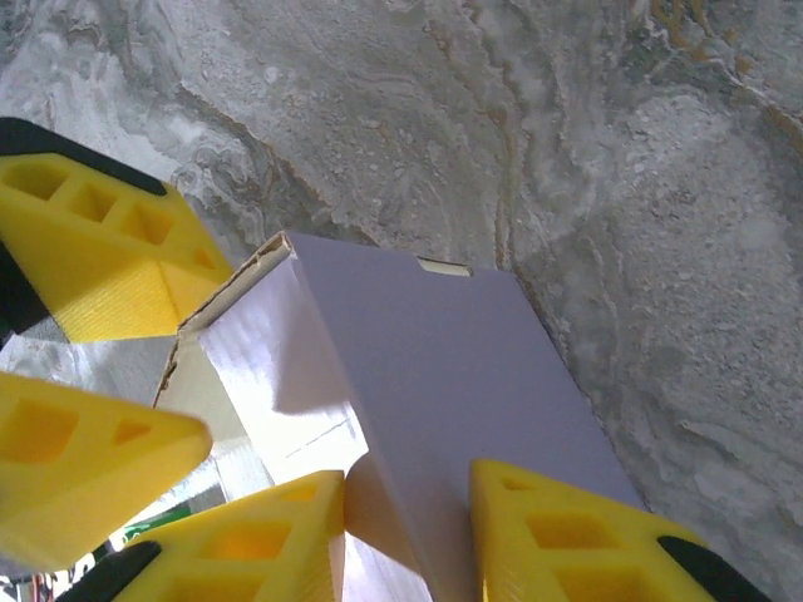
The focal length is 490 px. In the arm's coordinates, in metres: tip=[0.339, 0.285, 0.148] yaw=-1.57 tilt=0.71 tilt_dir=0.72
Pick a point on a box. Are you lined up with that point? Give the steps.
Box: pixel (335, 351)
Spot straight below the gripper: (408, 486)
Error right in the image: about -0.009 m
Error up in the image: about 0.026 m
Image right, in the arm's axes = (cos(yaw), sin(yaw)) = (cos(-1.57), sin(-1.57)) = (0.001, -1.000)
Image up, in the arm's axes = (-sin(yaw), cos(yaw)) = (1.000, 0.001)
Move = error right * image right + error up * image up = -0.009 * (0.001, -1.000) + 0.026 * (1.000, 0.001) = (0.026, 0.009) m
New position = tip + move = (0.339, 0.285) + (0.026, 0.009) = (0.365, 0.294) m
Distance to move = sqrt(0.026^2 + 0.009^2) = 0.028 m
Lined up (within 0.02 m)? 0.028 >= 0.02, so no
